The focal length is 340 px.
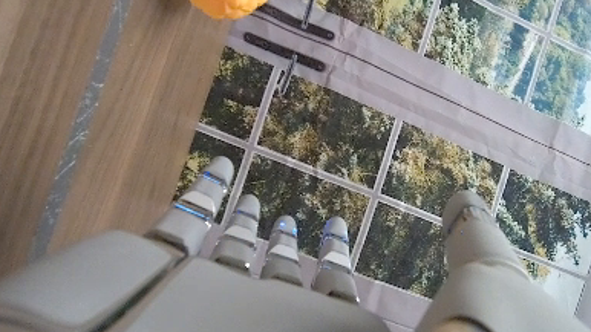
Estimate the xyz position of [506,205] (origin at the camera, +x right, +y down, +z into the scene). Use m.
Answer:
(0.347, 0.060, 0.516)

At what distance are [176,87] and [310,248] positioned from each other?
26.7cm

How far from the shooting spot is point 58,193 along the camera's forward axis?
25.5 cm

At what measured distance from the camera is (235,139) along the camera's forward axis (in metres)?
0.518

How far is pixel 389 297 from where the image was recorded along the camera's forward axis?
1.642 ft

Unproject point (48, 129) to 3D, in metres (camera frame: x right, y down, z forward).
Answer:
(-0.145, -0.018, 0.227)

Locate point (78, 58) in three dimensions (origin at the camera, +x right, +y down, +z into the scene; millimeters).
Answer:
(-130, -59, 235)

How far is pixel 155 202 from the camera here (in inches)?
17.37

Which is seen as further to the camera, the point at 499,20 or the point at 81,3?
the point at 499,20

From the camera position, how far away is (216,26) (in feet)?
1.533

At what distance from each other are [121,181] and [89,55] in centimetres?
12.6

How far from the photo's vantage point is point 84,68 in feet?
0.796

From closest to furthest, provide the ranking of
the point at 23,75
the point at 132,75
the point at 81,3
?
the point at 23,75 → the point at 81,3 → the point at 132,75

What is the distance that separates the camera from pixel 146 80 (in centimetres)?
32.9

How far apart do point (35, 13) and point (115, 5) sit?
0.068 metres

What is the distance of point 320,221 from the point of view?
50.9 cm

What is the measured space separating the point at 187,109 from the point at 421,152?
0.339 metres

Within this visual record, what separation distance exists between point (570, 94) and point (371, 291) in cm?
45.2

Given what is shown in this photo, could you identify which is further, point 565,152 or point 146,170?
point 565,152

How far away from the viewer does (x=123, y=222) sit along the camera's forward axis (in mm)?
369

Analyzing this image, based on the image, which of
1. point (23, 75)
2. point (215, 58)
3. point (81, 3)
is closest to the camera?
point (23, 75)

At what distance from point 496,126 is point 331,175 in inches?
11.10

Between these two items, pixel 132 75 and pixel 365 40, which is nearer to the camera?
pixel 132 75
